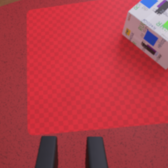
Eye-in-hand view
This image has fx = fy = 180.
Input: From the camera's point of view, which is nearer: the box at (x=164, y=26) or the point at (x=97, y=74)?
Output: the box at (x=164, y=26)
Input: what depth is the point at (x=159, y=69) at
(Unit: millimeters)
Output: 420 mm
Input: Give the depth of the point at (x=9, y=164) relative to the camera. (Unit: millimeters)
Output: 367 mm
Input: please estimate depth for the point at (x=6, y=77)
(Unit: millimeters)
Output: 429 mm
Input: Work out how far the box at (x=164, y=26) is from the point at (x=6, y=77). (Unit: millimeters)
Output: 359 mm
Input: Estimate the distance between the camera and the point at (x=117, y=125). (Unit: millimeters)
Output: 385 mm
